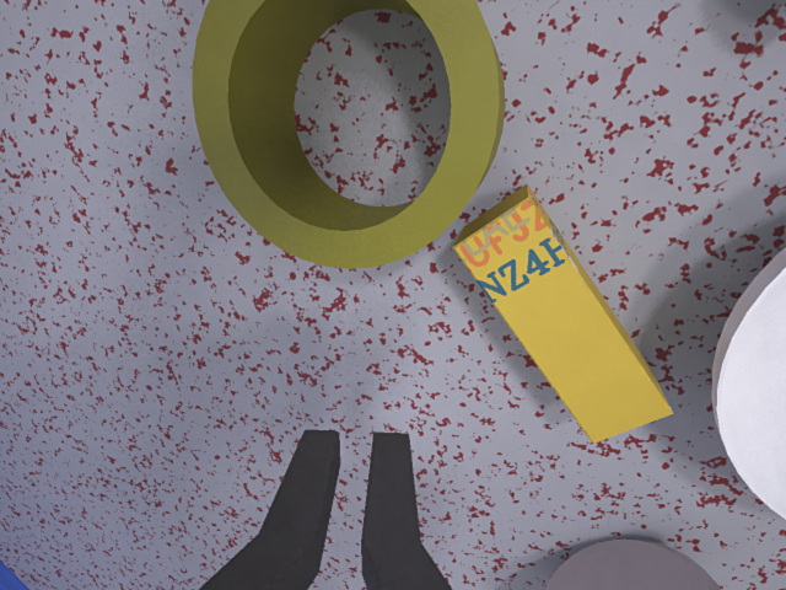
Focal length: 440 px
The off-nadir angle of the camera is 26 deg.
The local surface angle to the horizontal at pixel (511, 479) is 0 deg.
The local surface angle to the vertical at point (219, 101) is 90 deg.
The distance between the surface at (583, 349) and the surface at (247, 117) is 14.8 centimeters.
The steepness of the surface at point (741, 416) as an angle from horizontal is 49 deg.
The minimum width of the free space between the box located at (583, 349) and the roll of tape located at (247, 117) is 0.7 centimeters.
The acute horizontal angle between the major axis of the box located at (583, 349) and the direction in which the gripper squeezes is 51 deg.
